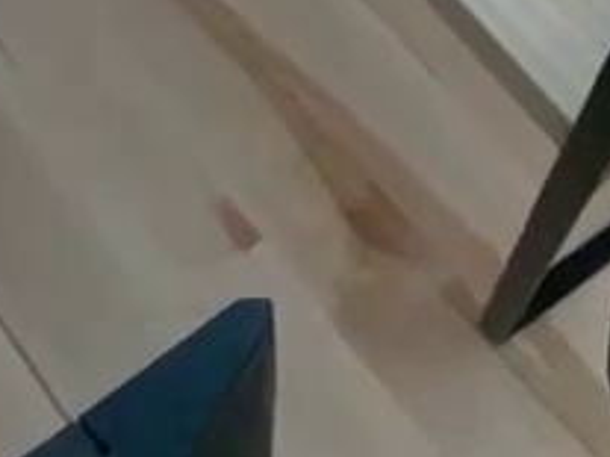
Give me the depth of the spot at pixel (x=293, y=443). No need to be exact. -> Approx. 309 millimetres
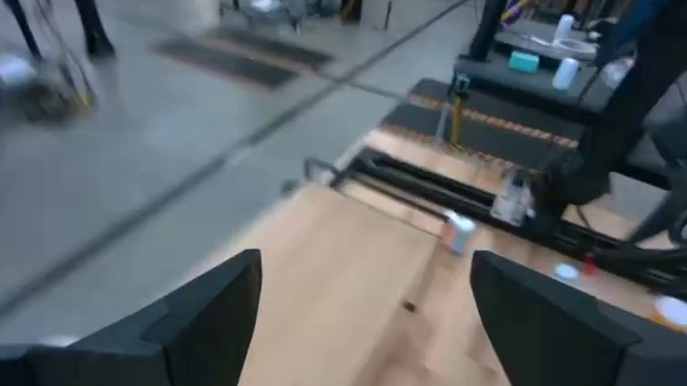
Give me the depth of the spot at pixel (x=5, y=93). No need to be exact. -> Approx. 2452 millimetres
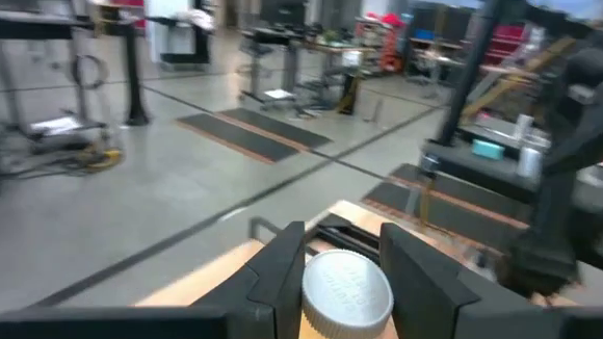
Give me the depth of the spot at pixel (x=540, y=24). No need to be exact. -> Approx. 784 millimetres
